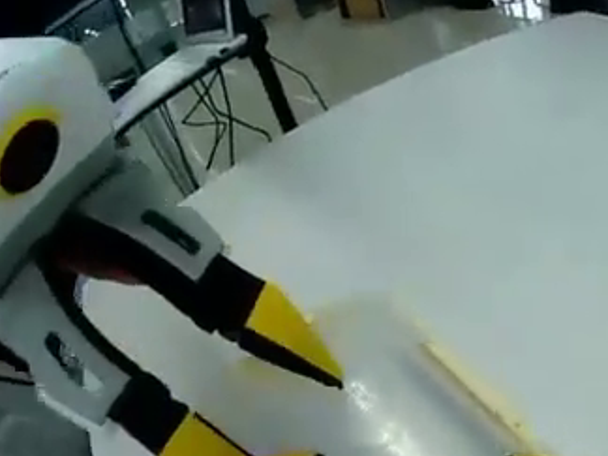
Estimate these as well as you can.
I wonder if the container seen at 406,443 is further away from the camera than the point at 368,318. Answer in JSON.
=> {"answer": false}
How far is the point at 152,306 from me, looking through this camera (cm)? Answer in JSON.
=> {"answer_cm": 39.0}
Tell me: the point at 220,222 or the point at 580,42, which is nearer the camera? Answer in JSON.
=> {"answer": "point at 220,222"}
please estimate depth for the point at 233,402
Answer in cm. Answer in JSON.
=> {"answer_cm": 26.3}
Tell me the distance from the viewpoint to the point at 505,209. Answer in cm. Answer in JSON.
=> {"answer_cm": 29.7}
